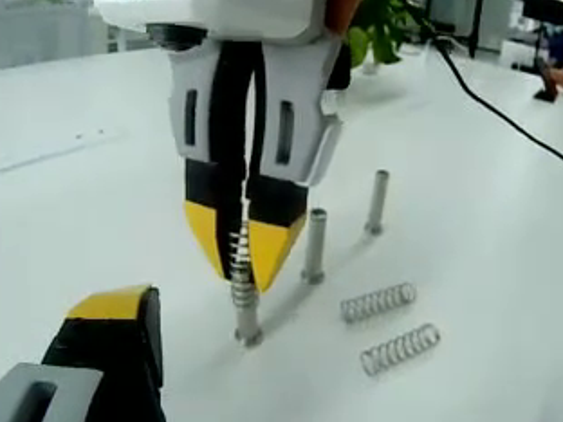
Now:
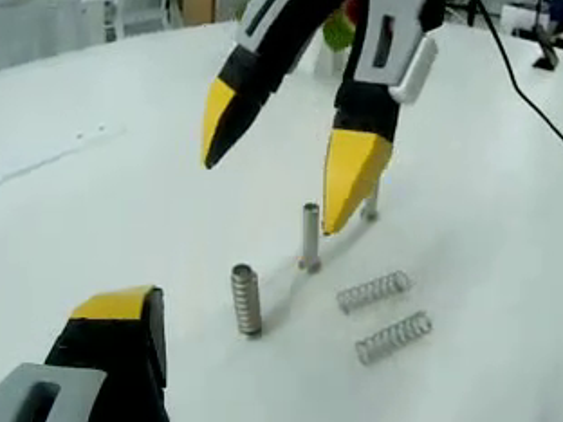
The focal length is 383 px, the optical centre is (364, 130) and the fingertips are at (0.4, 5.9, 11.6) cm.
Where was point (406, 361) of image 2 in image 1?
[411, 369]
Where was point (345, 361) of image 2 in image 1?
[349, 369]
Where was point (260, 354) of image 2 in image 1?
[261, 360]
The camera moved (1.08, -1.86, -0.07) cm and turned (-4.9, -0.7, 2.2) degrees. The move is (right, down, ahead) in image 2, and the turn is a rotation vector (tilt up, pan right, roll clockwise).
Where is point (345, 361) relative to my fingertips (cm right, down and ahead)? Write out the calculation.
Match in image 1: (349, 369)
Lens distortion: large, but it has little effect on this depth
Without the rotation = (349, 369) rotated by (4.9, 0.7, -2.2) degrees = (362, 326)
Shift in y = 326 - 361 = -35 px
Pixels from centre = 326 - 130 = 196 px
Depth = (focal length · move down - pixels from centre · move ahead) / shift = (383 · (-1.86) - 196 · (-0.07)) / (-35) = (-712.38 - (-13.72)) / (-35) = -698.66 / (-35) = 20.0 cm
Right of the camera ≈ -1.1 cm
Down from the camera ≈ 13.9 cm
Offset = (right, down, depth) - fingertips = (-1.1, 13.9, 20.0) - (0.4, 5.9, 11.6) = (-1.5, 8.0, 8.4) cm
If I closed now, would that point be between the fingertips? no
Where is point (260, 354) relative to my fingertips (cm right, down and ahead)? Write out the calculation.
Match in image 1: (261, 360)
Lens distortion: large, but it has little effect on this depth
Without the rotation = (261, 360) rotated by (4.9, 0.7, -2.2) degrees = (278, 320)
Shift in y = 320 - 354 = -34 px
Pixels from centre = 320 - 130 = 190 px
Depth = (focal length · move down - pixels from centre · move ahead) / shift = (383 · (-1.86) - 190 · (-0.07)) / (-34) = (-712.38 - (-13.3)) / (-34) = -699.08 / (-34) = 20.6 cm
Right of the camera ≈ -6.6 cm
Down from the camera ≈ 14.2 cm
Offset = (right, down, depth) - fingertips = (-6.6, 14.2, 20.6) - (0.4, 5.9, 11.6) = (-7.0, 8.3, 9.0) cm
If I closed now, would that point be between the fingertips? no
